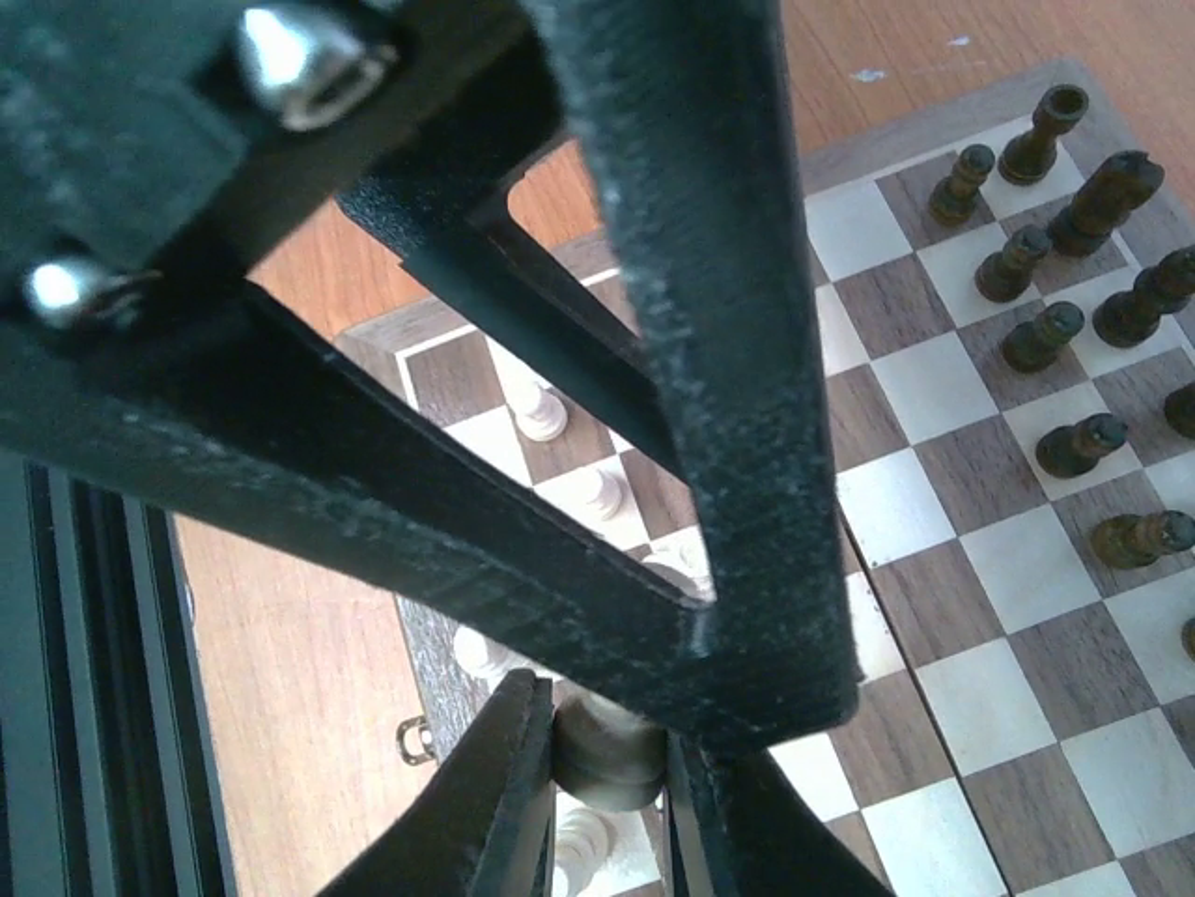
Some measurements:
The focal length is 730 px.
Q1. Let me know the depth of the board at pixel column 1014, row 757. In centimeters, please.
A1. Approximately 20.2 cm.

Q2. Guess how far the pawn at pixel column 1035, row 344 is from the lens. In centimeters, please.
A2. 21.8 cm, roughly.

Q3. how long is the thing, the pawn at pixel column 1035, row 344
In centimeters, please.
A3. close to 2.6 cm

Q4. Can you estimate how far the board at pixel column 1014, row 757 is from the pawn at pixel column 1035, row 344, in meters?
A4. About 0.119 m.

